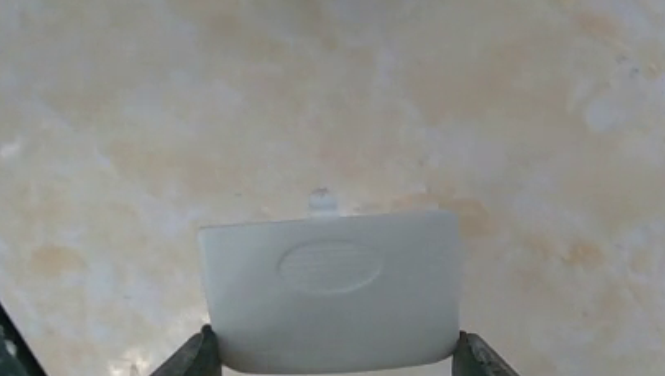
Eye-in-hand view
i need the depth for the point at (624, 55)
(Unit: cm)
27.8 centimeters.
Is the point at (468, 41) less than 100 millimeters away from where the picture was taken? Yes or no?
No.
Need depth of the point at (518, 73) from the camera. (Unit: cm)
28.1 centimeters.
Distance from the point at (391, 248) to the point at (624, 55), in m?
0.185 meters.
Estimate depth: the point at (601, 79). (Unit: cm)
27.8 centimeters.
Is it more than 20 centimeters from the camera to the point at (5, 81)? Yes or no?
Yes.
